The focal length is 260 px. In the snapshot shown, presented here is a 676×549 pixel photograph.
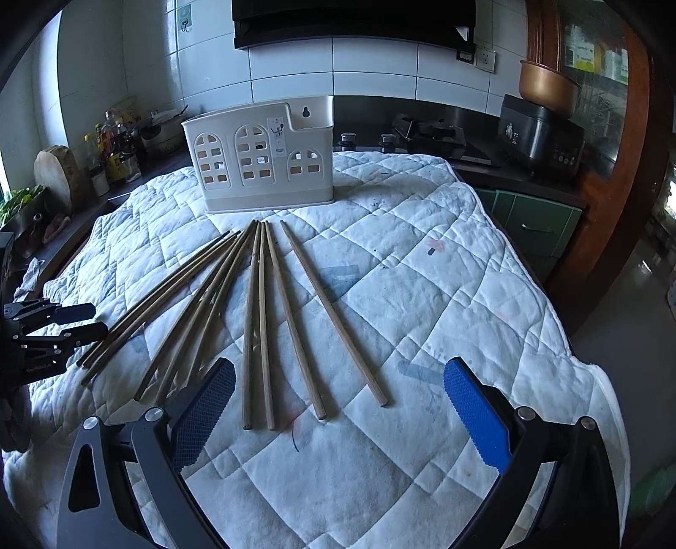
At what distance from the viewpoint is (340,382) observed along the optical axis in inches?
6.69

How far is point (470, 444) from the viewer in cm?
13.1

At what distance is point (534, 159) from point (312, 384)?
2.817ft

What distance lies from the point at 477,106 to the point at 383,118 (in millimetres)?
437

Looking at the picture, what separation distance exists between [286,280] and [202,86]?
3.694ft

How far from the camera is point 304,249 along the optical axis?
0.272 metres

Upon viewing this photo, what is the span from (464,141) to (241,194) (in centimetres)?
71.7

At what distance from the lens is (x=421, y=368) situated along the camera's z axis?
0.571ft

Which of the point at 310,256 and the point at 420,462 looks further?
the point at 310,256

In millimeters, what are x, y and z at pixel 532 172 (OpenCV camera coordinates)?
(612, -362, 583)

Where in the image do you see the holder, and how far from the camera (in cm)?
[262, 156], 28.6 cm

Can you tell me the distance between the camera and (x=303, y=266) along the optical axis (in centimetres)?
25.1

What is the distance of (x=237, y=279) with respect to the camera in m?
0.242

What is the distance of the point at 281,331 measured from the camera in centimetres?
20.0

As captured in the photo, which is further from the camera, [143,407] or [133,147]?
[133,147]

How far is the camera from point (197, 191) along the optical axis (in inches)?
15.72

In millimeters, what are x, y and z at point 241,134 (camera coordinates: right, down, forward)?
(-114, -184, 260)

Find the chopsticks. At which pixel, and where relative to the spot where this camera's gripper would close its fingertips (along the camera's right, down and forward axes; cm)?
(262, 321), offset (-6.0, -0.9, 7.2)

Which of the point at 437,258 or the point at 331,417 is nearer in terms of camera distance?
the point at 331,417
